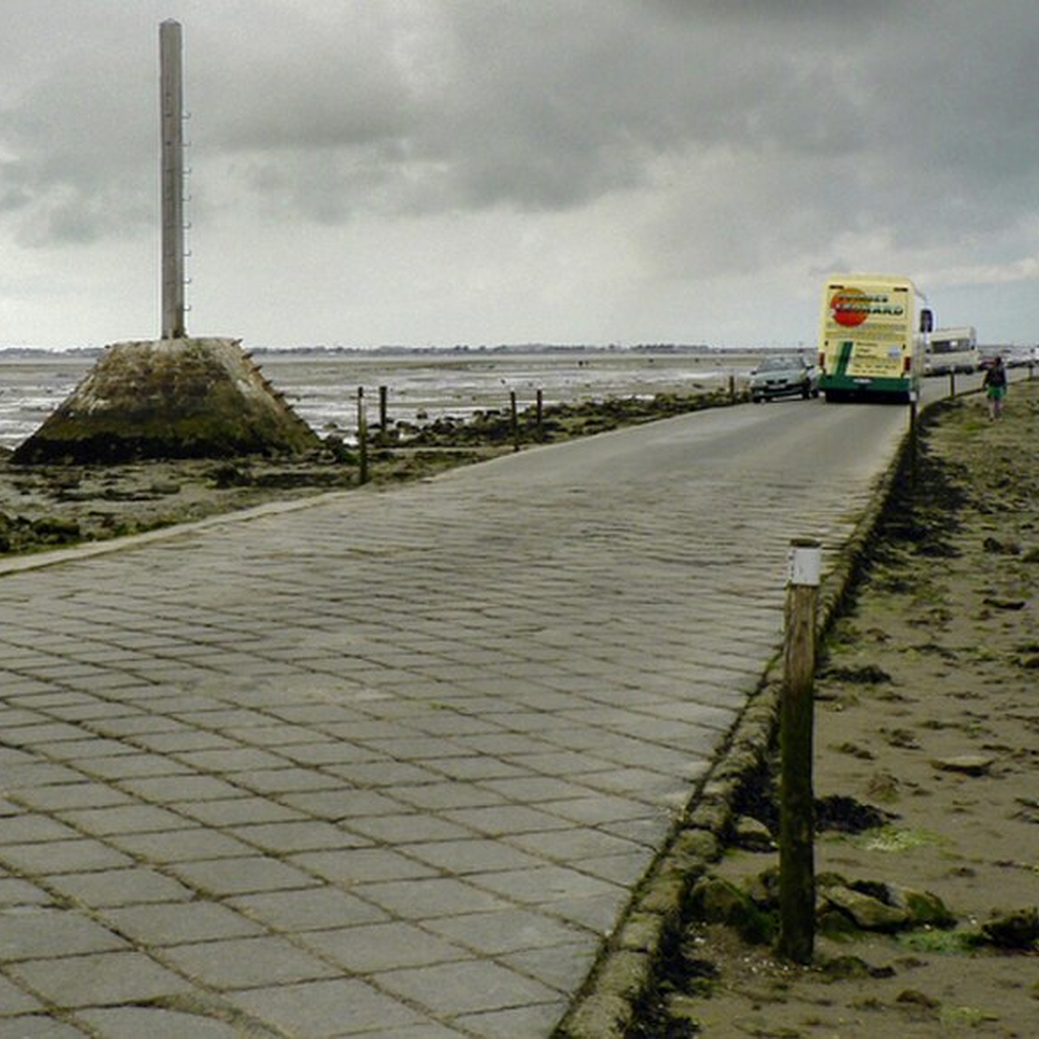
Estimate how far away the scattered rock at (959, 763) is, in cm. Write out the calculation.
Edges: (931, 765), (993, 765)
True size ≈ 23.1 cm
Apparent size = 993 - 931 = 62 px
Focal length ≈ 1720 px
Distance from the camera = focal length × true size / apparent size = 1720 × 23.1 / 62 = 640.8 cm
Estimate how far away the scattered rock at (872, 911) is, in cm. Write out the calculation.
Edges: (820, 891), (909, 926)
True size ≈ 25.0 cm
Apparent size = √((909 - 820)² + (926 - 891)²) = 96 px
Distance from the camera = focal length × true size / apparent size = 1720 × 25.0 / 96 = 447.9 cm
